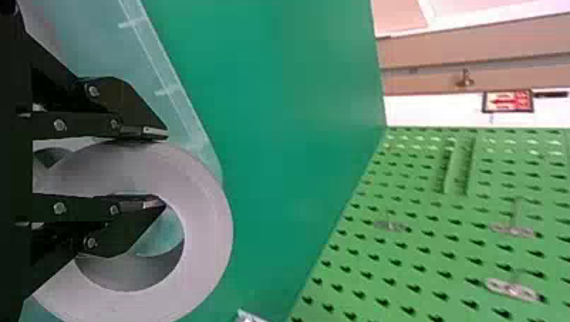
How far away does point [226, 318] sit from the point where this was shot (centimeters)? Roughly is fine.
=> 49 centimeters, roughly.
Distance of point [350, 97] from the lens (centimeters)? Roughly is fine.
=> 83 centimeters, roughly.
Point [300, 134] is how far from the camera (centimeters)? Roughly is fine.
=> It's 64 centimeters away.
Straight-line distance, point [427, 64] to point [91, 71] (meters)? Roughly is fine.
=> roughly 1.85 meters
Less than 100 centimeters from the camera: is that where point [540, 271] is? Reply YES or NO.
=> YES
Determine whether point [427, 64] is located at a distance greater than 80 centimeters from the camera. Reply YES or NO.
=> YES
